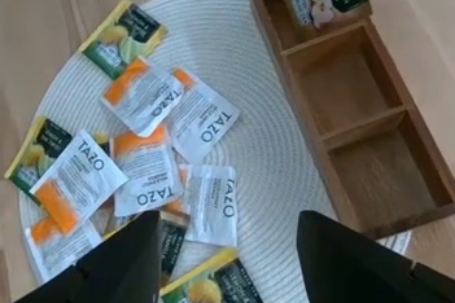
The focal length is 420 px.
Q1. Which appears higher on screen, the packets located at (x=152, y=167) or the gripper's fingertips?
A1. The packets located at (x=152, y=167)

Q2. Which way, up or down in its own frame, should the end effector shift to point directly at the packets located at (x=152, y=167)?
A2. Down

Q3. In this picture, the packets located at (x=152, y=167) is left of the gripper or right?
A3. left

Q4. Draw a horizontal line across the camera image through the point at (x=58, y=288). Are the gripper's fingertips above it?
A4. Yes

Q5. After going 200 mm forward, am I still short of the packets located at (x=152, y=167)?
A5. Yes

